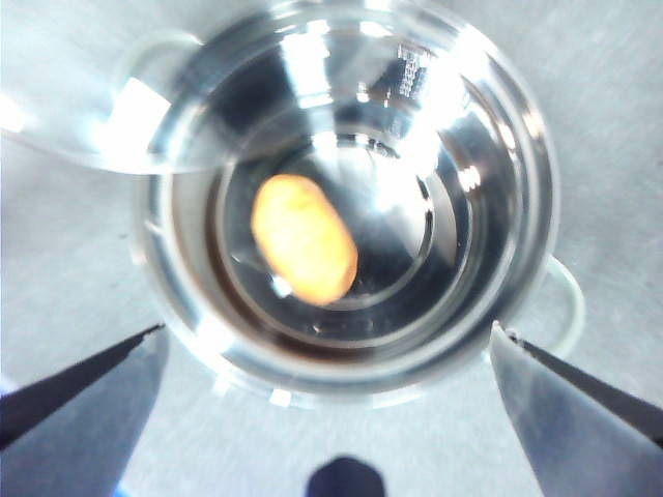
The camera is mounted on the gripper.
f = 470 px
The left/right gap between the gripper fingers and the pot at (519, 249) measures 0.103 m to the right.
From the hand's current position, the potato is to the left.
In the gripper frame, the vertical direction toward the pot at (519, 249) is down.
